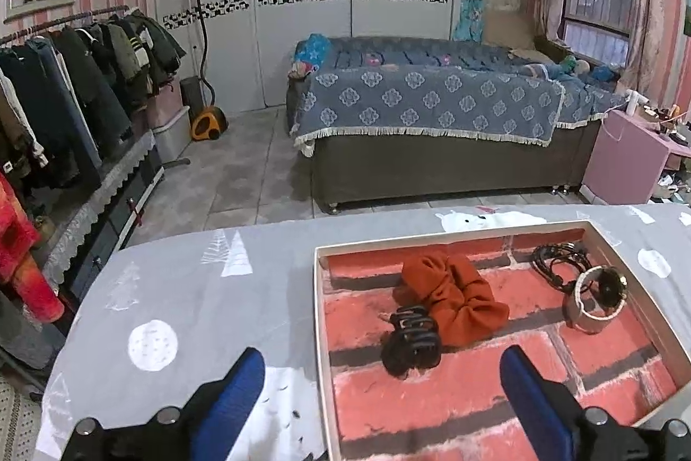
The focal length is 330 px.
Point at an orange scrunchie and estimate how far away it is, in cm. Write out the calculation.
Pixel: (448, 285)
Edges: (431, 254), (484, 338)
Span in pixels = √((484 - 431)² + (338 - 254)²) = 99 px
Physical span ≈ 8.6 cm
Depth = focal length · physical span / span in pixels = 330 · 8.6 / 99 = 28.7 cm
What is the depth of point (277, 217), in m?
1.657
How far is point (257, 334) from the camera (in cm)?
26.9
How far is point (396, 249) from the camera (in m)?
0.325
